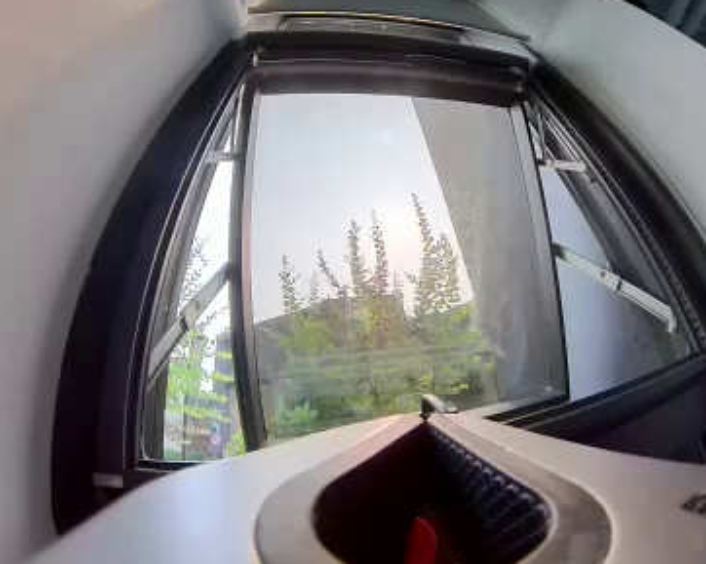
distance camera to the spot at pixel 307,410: 22.2 in
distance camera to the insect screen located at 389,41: 21.8 in
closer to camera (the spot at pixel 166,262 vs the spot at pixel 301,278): The spot at pixel 166,262
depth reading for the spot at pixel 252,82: 23.4 in
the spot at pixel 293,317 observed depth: 22.7 in
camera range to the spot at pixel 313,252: 23.2 in
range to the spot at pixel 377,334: 22.7 in
